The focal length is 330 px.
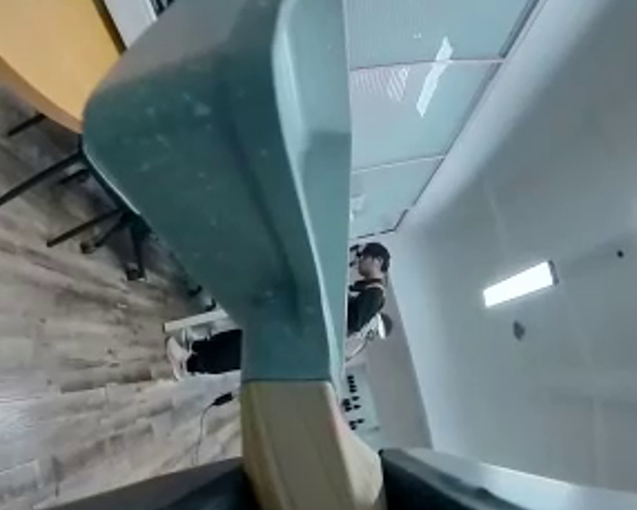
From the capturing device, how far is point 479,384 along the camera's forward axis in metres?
3.866

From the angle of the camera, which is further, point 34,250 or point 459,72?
point 459,72

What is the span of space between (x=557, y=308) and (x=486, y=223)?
110.5cm

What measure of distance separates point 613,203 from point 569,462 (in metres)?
2.833

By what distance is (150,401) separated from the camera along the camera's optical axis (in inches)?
59.79

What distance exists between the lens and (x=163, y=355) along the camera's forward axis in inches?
72.07

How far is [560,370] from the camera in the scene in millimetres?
2895

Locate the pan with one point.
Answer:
(230, 148)

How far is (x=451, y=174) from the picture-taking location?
294.7 centimetres

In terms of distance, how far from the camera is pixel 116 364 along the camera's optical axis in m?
1.351

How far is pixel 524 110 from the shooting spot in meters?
2.145

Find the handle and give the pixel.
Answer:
(326, 504)

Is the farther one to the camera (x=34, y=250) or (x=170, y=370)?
(x=170, y=370)

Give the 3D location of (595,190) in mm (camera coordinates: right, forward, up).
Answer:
(2193, 2225, 564)

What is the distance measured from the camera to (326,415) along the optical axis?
7.6 cm

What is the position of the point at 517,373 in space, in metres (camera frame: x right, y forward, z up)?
(2.315, 3.386, -1.328)

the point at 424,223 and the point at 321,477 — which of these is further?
the point at 424,223

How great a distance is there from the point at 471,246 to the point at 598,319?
1494 mm

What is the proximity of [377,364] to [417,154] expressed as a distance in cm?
278.3
